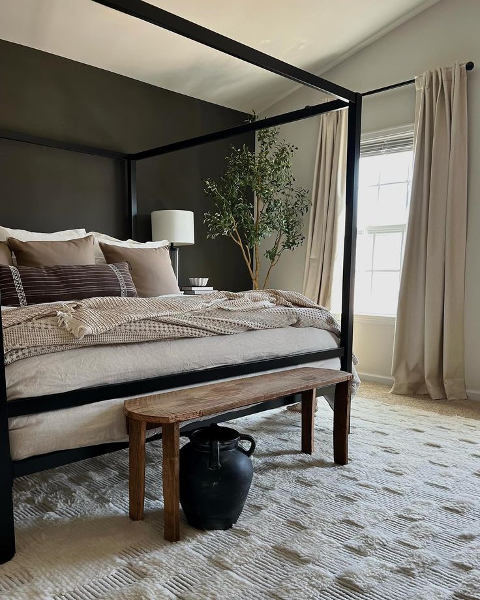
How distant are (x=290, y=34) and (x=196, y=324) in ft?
9.40

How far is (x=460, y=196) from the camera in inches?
149

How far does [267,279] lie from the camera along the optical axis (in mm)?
5051

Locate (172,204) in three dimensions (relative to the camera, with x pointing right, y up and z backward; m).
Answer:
(-0.61, 0.86, -4.75)

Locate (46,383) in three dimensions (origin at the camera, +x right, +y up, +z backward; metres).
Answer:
(-0.65, -0.28, -1.78)

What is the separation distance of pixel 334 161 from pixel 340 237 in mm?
669

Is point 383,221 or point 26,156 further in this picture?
point 383,221

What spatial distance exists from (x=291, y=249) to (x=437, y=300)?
1.48m

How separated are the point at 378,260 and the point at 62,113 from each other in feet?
9.17

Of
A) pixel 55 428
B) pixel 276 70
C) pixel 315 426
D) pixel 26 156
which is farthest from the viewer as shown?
pixel 26 156

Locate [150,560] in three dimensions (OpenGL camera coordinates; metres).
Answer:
(-0.28, -0.82, -1.66)

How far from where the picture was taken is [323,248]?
4699 mm

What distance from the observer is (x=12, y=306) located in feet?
8.99

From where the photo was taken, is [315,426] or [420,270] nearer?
[315,426]

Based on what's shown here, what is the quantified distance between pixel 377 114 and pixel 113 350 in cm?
335

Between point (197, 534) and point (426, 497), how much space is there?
97 cm

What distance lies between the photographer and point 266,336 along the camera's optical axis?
256cm

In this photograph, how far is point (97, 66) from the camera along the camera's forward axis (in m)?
4.07

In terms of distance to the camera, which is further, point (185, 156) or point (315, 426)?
point (185, 156)

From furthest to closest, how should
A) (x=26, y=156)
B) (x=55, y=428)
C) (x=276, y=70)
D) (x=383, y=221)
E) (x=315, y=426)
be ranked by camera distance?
(x=383, y=221)
(x=26, y=156)
(x=315, y=426)
(x=276, y=70)
(x=55, y=428)

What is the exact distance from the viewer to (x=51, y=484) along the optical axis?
7.36ft

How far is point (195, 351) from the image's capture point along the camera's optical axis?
2.23m

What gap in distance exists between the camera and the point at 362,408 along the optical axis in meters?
3.58
